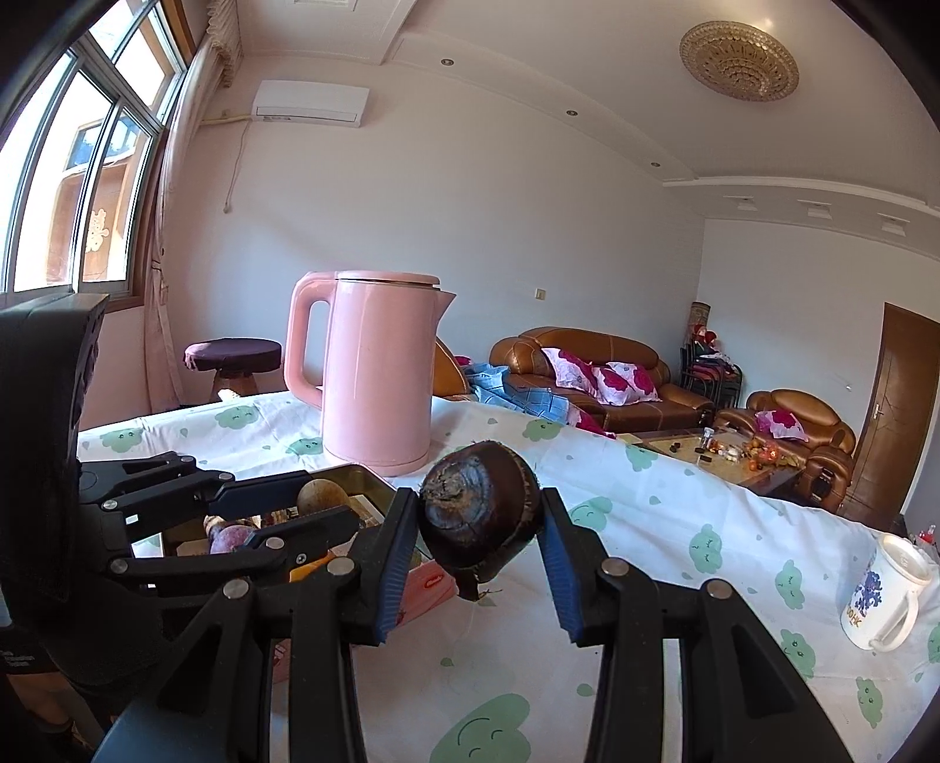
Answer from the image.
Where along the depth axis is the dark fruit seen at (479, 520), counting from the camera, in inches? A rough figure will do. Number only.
4
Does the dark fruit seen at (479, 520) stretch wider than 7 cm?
No
